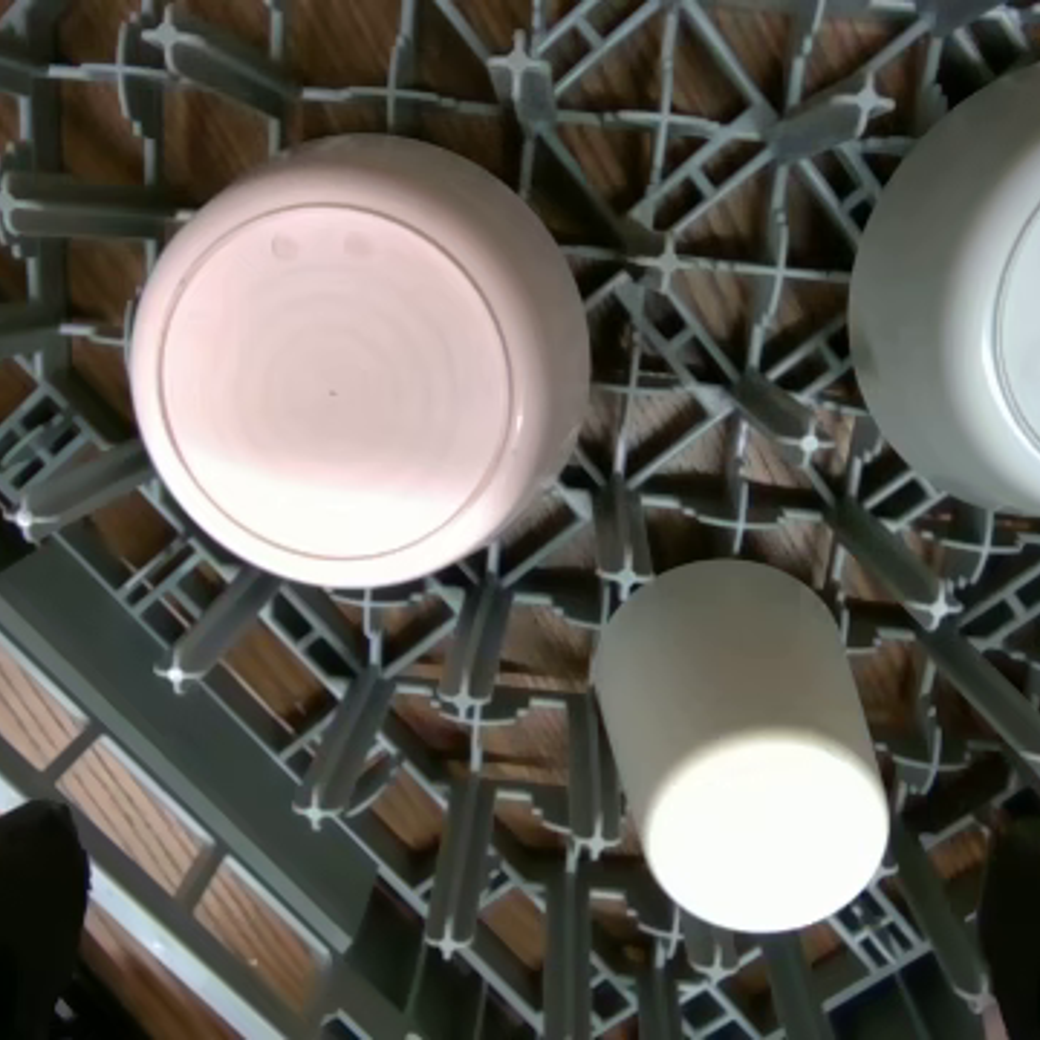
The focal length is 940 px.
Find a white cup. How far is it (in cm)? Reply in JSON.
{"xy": [729, 706], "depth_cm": 21.6}
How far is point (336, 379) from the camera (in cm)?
20.9
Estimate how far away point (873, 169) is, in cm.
26.5
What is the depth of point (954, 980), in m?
0.258
